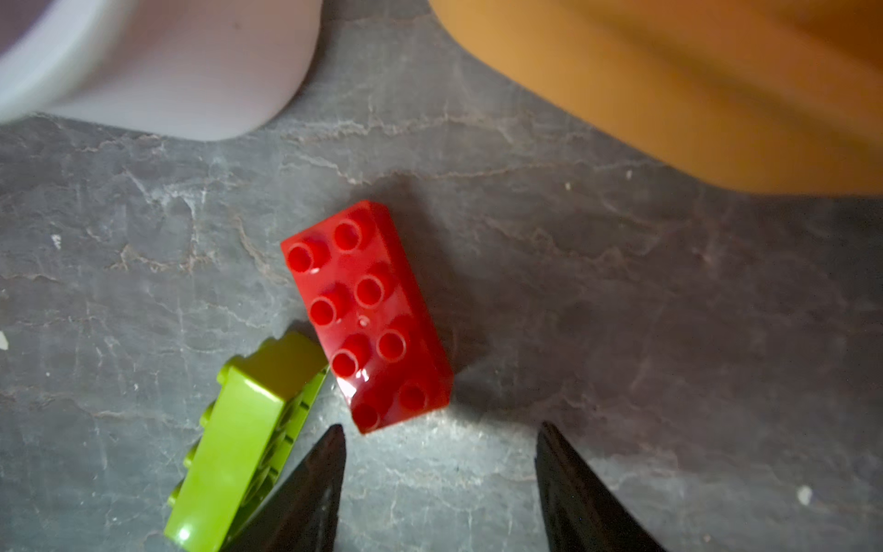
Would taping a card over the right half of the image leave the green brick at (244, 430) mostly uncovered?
yes

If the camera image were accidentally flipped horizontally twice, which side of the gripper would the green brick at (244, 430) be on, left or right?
left

